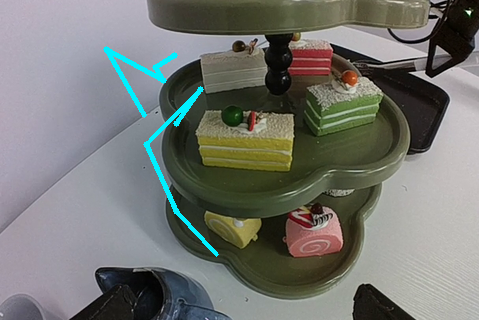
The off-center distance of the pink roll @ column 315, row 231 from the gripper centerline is 0.07 meters right.
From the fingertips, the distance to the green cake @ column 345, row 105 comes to 0.16 meters.
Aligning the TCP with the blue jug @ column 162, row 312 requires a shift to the left.
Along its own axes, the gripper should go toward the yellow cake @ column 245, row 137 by 0.00 meters right and 0.03 meters up.
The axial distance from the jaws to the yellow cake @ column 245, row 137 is 0.10 meters.
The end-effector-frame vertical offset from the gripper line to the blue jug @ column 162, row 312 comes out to 0.09 meters down.
